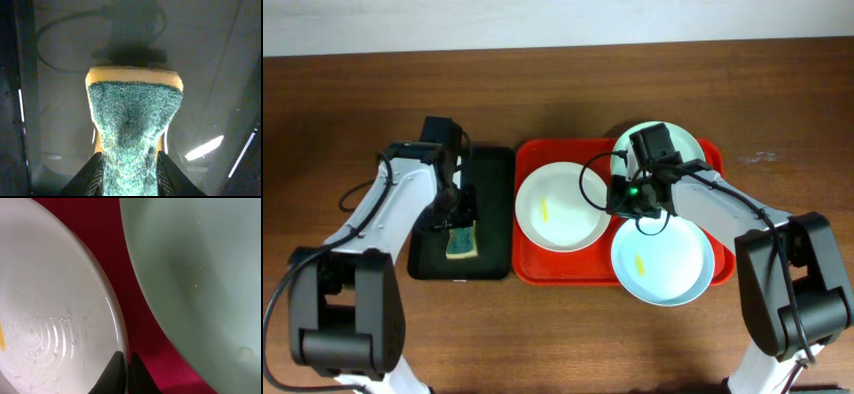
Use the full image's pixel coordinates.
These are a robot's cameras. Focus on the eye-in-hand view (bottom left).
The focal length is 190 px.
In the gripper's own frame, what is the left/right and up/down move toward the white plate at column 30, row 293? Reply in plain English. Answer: 7.0 cm to the left and 1.4 cm up, then it's aligned.
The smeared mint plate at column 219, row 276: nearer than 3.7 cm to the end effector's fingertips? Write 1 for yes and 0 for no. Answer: 0
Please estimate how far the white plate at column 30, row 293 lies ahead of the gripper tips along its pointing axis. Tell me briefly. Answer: It's 5.0 cm.
